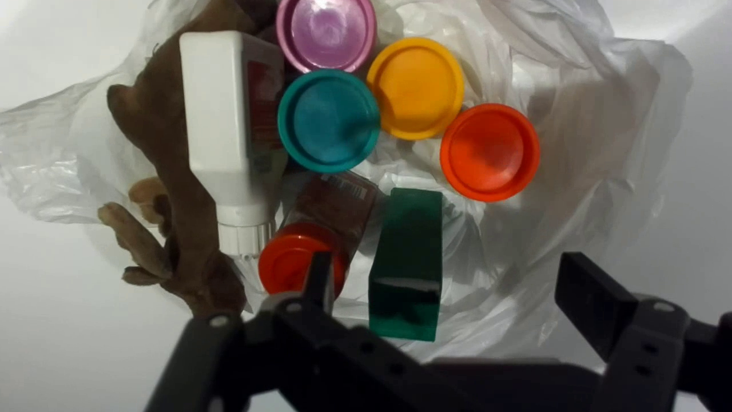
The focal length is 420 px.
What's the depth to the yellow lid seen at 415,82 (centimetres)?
21.4 centimetres
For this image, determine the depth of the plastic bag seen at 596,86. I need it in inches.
8.3 inches
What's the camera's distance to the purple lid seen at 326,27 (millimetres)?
211 millimetres
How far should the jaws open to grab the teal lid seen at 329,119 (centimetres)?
4.9 centimetres
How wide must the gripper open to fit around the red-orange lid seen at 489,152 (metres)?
0.050 metres
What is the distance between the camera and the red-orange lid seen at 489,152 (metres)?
0.223 metres
